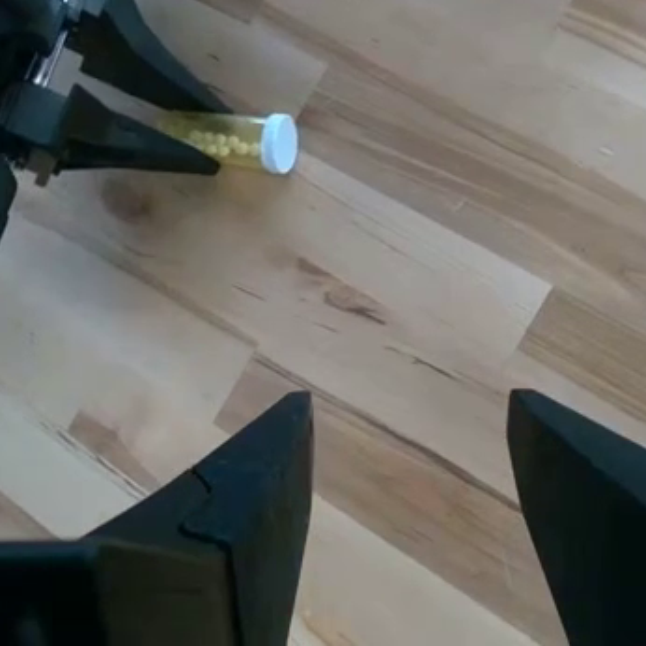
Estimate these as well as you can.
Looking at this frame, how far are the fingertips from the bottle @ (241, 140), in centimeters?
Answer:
20 cm
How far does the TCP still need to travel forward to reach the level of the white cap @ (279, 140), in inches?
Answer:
8 in
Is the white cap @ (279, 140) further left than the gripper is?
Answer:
yes
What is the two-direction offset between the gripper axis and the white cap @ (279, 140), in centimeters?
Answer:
5 cm to the left / 3 cm up
